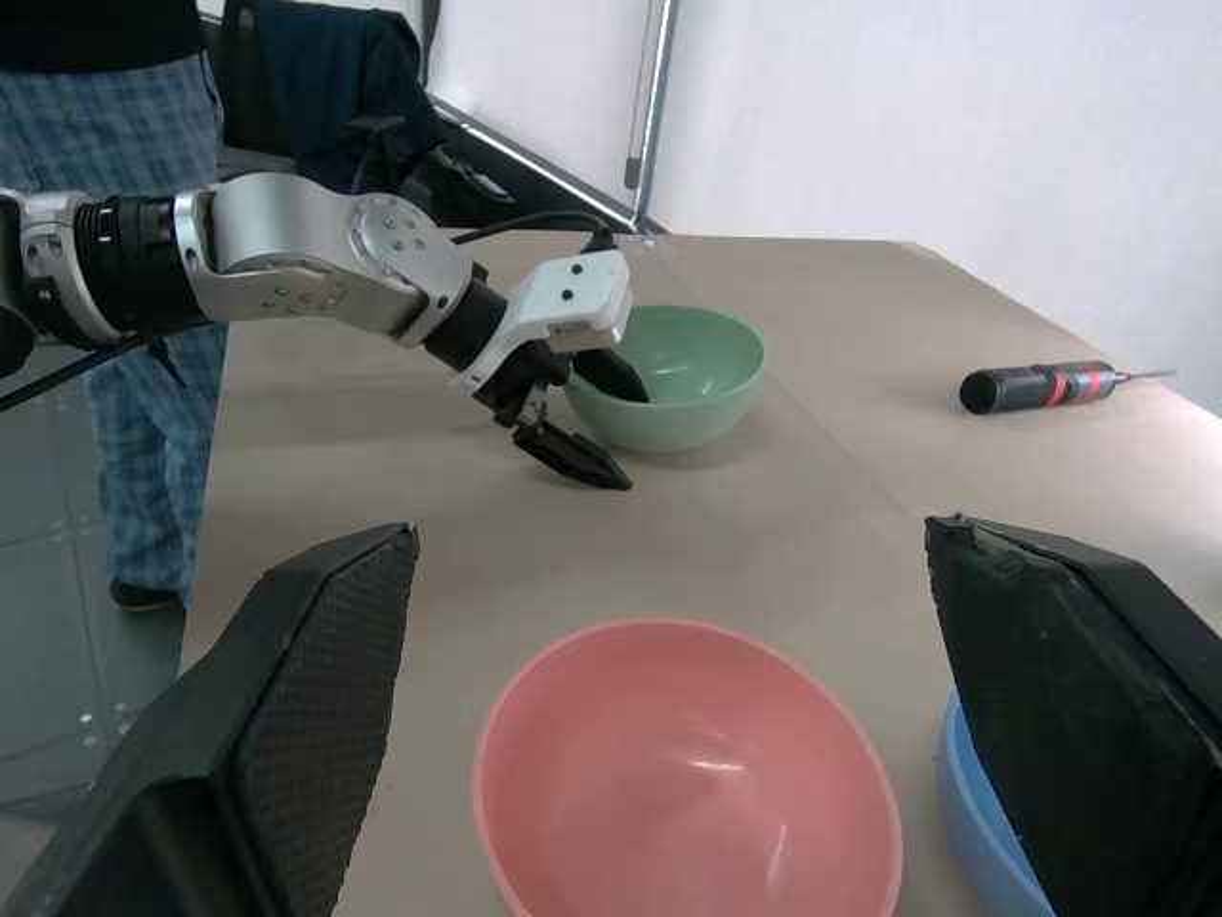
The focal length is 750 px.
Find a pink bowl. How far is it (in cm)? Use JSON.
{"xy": [669, 772], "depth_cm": 28.8}
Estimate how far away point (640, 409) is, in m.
0.43
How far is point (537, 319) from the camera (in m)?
0.37
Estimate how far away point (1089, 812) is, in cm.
6.8
